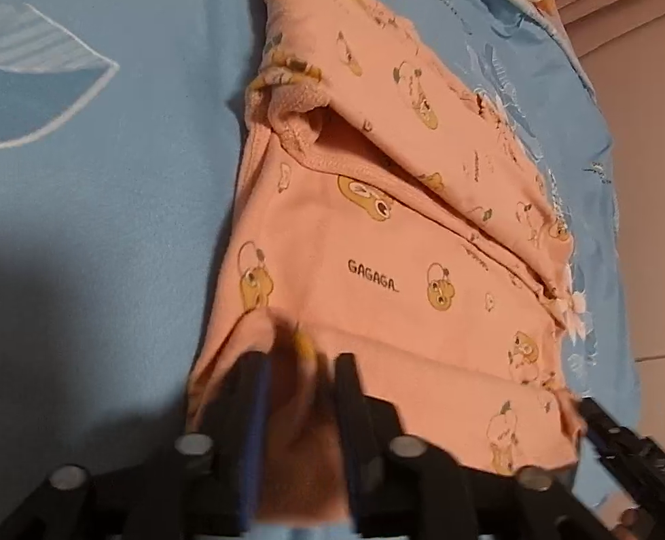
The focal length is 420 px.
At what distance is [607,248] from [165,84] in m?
0.80

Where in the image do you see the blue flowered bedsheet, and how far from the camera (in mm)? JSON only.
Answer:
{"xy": [34, 225], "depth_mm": 94}

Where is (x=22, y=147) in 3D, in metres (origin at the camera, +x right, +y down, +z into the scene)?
(-0.091, -0.036, 0.094)

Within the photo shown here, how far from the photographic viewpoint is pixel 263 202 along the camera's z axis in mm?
148

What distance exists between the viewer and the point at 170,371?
114mm

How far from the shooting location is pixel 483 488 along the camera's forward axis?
70mm

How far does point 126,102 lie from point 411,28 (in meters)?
0.27

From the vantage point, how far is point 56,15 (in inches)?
4.19

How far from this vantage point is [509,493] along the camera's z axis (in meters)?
0.07

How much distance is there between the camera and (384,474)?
0.242ft

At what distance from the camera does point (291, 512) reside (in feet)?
0.36

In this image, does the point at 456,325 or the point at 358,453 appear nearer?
the point at 358,453

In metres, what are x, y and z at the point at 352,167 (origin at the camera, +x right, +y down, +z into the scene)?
(0.009, -0.048, 0.190)

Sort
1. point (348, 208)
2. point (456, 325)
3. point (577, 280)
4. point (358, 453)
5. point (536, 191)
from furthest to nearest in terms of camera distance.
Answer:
point (577, 280), point (536, 191), point (456, 325), point (348, 208), point (358, 453)

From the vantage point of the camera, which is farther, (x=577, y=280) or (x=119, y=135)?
(x=577, y=280)

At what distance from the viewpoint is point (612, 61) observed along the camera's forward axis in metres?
1.28

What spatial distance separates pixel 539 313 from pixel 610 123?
1.44 m

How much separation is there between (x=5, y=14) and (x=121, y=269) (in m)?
0.11

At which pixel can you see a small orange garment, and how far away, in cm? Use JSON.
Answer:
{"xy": [373, 239], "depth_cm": 18.8}
